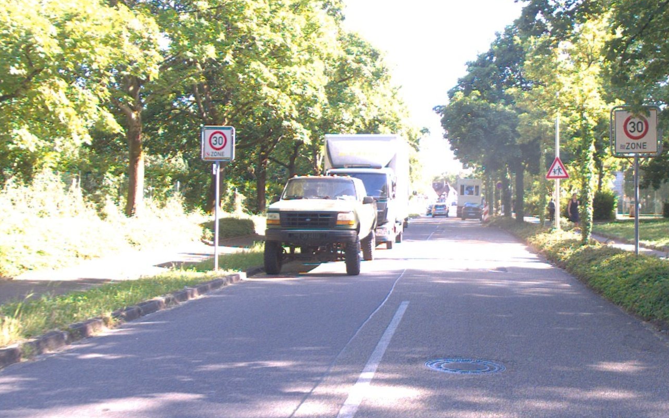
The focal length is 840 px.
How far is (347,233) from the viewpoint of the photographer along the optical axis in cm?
1749

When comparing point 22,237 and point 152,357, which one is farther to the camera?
point 22,237

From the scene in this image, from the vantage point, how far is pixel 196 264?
1869 cm

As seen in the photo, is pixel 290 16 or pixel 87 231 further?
pixel 290 16

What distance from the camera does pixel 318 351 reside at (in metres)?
8.60

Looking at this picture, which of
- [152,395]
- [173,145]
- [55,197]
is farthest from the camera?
[173,145]

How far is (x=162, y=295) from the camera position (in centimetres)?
1275

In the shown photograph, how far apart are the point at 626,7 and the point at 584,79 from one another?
986 cm

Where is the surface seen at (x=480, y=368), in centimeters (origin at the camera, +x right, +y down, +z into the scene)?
(137, 143, 776)

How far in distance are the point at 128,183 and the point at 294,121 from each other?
6843 millimetres

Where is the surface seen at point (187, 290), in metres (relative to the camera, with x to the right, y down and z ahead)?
(-2.37, 1.25, 13.76)

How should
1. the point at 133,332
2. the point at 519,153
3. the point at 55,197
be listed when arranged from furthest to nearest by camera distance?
1. the point at 519,153
2. the point at 55,197
3. the point at 133,332

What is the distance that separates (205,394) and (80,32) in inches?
410

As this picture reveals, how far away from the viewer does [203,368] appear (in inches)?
310

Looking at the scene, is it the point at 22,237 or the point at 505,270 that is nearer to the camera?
the point at 22,237

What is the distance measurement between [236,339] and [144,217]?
625 inches

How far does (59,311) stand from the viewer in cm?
1034

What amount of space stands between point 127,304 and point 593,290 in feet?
27.3

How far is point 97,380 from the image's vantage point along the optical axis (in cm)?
750

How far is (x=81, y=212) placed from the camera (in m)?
22.2

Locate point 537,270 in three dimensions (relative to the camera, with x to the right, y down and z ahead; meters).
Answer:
(4.70, 1.37, 19.17)

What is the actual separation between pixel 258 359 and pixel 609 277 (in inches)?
337

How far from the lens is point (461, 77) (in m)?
47.0
